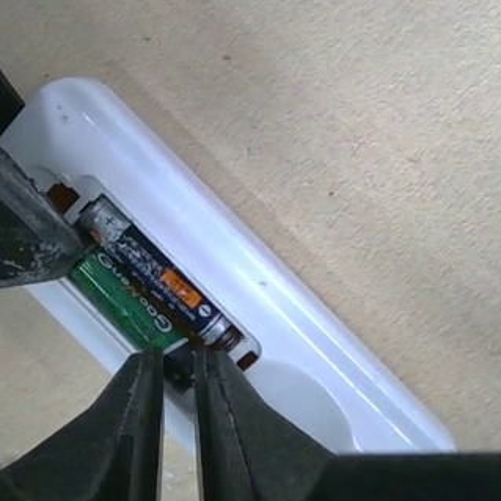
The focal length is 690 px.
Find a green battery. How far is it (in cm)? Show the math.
Position in the image: (109, 286)
Opposite edges: (83, 260), (167, 350)
Apparent size = √((167 - 83)² + (350 - 260)²) = 123 px
True size ≈ 2.8 cm
Distance from the camera = focal length · true size / apparent size = 690 · 2.8 / 123 = 15.7 cm
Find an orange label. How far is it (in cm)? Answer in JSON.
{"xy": [182, 289], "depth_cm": 15.3}
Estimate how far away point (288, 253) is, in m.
0.166
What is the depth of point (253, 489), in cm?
6.8
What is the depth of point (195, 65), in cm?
16.2
